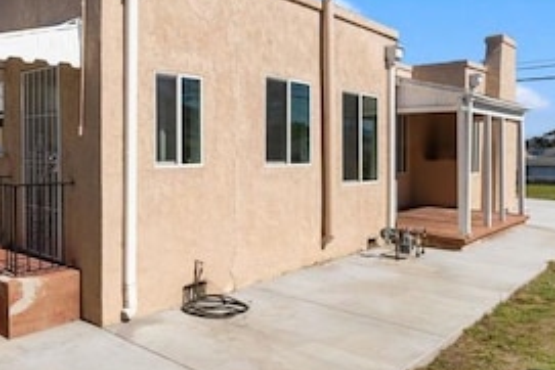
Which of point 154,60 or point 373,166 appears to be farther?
point 373,166

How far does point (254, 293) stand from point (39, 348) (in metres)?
3.29

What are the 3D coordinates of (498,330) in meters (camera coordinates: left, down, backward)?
(-2.41, 1.63, -7.33)

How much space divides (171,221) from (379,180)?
6000 mm

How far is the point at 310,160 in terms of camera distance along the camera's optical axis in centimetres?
965

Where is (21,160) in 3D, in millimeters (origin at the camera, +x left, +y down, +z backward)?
(3514, -327, -7176)

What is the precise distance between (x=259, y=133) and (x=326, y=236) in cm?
252

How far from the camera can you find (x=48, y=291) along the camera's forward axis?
593 cm

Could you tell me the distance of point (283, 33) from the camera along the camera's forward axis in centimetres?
892

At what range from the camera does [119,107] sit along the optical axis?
6.14m

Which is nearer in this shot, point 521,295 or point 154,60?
point 154,60

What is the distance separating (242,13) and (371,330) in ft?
14.6

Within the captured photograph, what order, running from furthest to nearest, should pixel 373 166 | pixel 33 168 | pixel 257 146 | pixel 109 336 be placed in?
pixel 373 166, pixel 257 146, pixel 33 168, pixel 109 336

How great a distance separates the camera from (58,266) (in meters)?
6.41

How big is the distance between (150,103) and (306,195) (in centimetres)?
374

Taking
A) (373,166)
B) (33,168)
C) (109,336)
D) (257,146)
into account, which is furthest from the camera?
(373,166)

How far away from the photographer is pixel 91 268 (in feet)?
20.2

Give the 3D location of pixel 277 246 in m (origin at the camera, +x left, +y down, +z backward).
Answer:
(0.07, 0.93, -8.94)

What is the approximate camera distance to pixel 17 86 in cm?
716

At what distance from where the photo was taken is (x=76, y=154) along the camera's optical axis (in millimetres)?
6245

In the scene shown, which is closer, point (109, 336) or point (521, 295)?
point (109, 336)

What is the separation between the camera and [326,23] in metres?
9.80

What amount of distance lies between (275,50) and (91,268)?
4.48 metres
